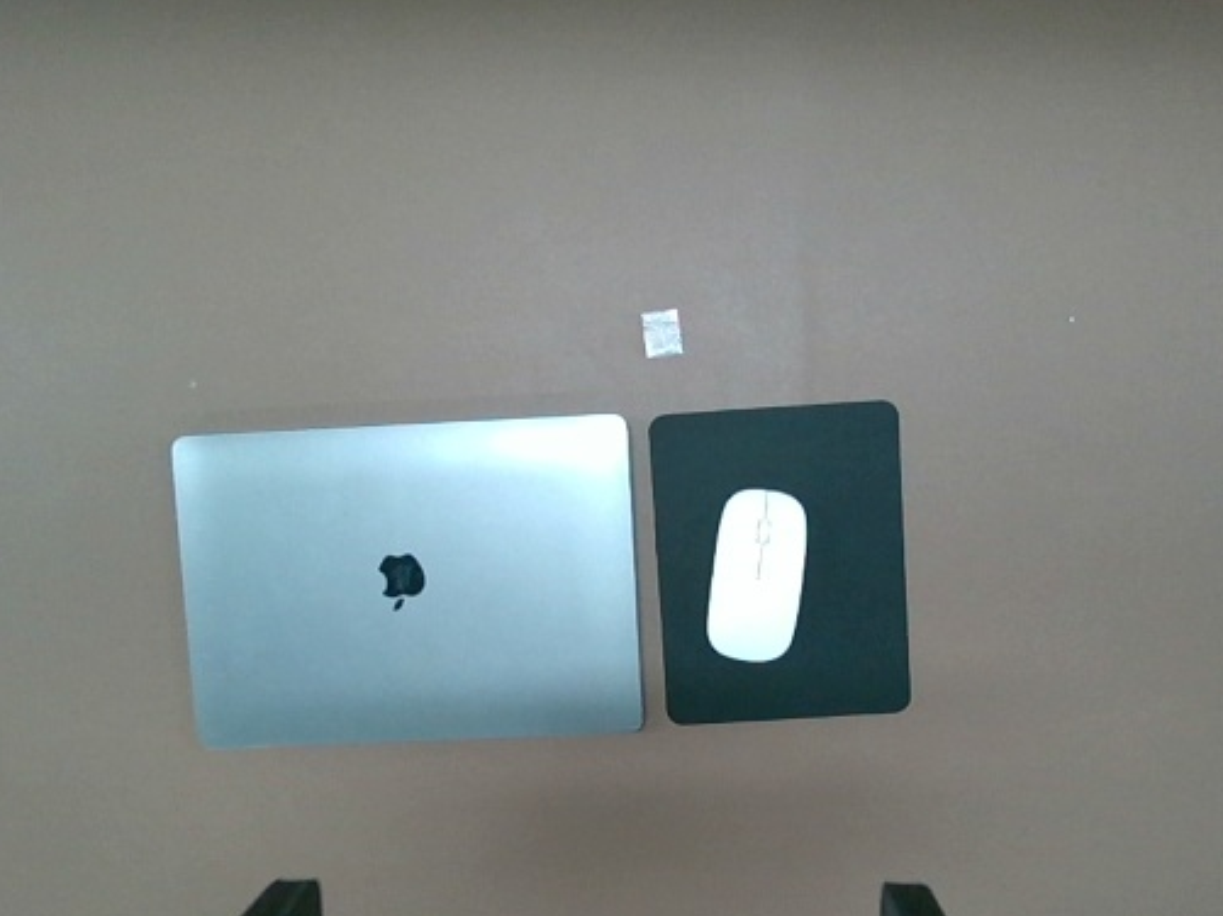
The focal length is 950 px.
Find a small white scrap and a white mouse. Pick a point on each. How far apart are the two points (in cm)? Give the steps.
Small white scrap: at (663, 332), depth ≈ 61.5 cm
White mouse: at (761, 537), depth ≈ 62.3 cm
Difference across the image ≈ 14.8 cm
Depth difference = 62.3 − 61.5 = 0.8 cm
Distance = √(difference across the image² + depth difference²) = √(14.8² + 0.8²) = 14.8 cm
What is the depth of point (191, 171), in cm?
61.4
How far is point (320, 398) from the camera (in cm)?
62.4
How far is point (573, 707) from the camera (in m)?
0.631
